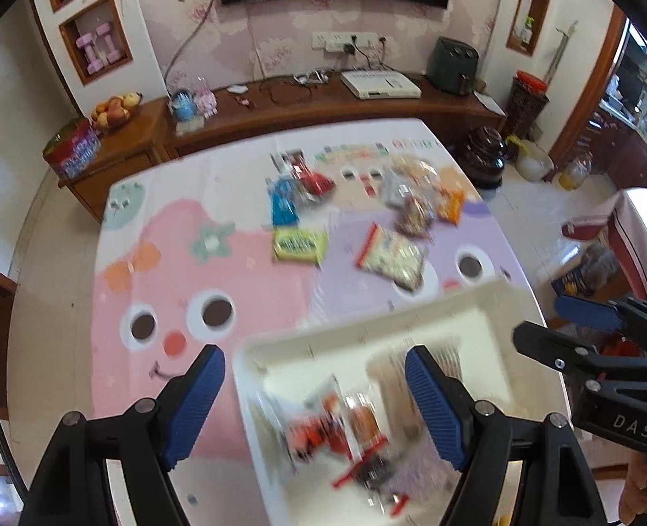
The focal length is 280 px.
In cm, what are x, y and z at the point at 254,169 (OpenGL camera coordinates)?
(-11.3, 15.6, -44.2)

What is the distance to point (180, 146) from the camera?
1.003 metres

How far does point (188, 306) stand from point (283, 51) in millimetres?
1328

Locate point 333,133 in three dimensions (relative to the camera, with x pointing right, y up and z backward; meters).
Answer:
(0.020, 0.244, -0.491)

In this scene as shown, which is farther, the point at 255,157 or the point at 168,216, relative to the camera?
the point at 255,157

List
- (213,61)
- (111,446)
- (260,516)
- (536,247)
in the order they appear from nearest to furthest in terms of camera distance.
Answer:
(111,446) < (260,516) < (213,61) < (536,247)

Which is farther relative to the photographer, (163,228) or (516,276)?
(163,228)

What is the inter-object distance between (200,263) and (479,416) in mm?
365

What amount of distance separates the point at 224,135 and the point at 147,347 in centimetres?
98.2

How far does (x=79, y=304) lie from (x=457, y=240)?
5.056ft

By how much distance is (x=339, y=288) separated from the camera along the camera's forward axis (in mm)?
343

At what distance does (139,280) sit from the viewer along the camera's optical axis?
0.344m

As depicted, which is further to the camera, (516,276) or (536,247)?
(536,247)

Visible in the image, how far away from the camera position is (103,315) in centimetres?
31.6

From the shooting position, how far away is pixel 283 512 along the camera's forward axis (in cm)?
18.5

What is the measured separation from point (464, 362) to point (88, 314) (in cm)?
144.9

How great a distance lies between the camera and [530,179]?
1.418m

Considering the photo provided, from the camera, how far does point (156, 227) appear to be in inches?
15.23

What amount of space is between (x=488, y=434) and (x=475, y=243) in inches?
14.82

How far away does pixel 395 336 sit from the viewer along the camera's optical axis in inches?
12.22

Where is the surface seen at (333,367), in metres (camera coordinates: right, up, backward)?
(0.012, -0.114, -0.294)

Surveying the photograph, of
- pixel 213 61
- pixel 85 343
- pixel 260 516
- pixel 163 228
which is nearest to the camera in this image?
pixel 260 516

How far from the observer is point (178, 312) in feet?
1.064
